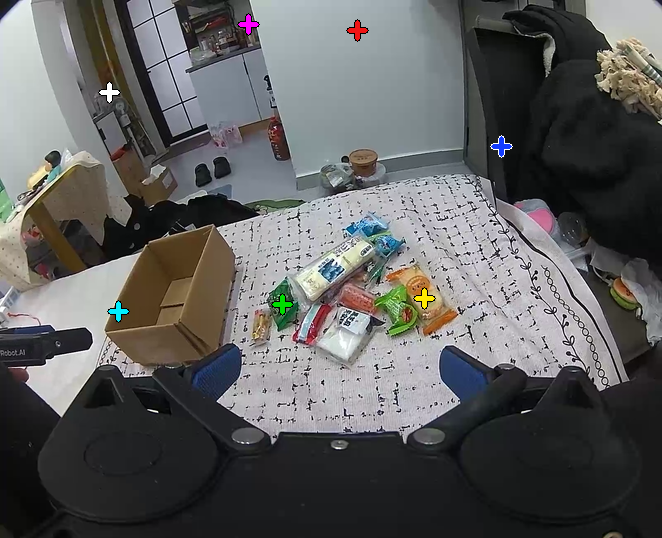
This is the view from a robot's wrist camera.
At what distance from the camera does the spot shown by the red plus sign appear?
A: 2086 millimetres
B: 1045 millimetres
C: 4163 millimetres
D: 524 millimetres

B

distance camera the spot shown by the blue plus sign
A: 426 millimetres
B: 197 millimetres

A

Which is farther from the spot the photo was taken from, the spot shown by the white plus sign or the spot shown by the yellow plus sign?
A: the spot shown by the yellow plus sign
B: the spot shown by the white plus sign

B

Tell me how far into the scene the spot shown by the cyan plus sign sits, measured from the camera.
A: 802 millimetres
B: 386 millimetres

B

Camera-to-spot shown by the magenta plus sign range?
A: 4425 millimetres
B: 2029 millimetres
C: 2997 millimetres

B

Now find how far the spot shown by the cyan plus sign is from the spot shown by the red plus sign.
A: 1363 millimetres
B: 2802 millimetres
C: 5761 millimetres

A

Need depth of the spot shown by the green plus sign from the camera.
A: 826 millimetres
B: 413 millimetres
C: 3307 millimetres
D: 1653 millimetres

B

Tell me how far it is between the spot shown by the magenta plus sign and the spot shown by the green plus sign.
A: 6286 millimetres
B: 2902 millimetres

B

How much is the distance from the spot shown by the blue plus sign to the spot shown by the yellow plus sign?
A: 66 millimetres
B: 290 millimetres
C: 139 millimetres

B

